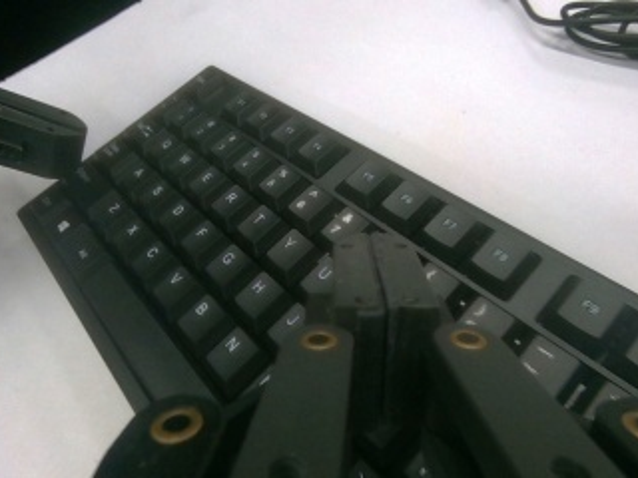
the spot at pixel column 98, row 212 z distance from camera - 7.7 inches
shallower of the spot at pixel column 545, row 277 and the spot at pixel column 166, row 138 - the spot at pixel column 545, row 277
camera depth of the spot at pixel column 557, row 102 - 7.7 inches
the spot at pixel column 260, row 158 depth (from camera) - 7.3 inches
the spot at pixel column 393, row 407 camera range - 2.9 inches
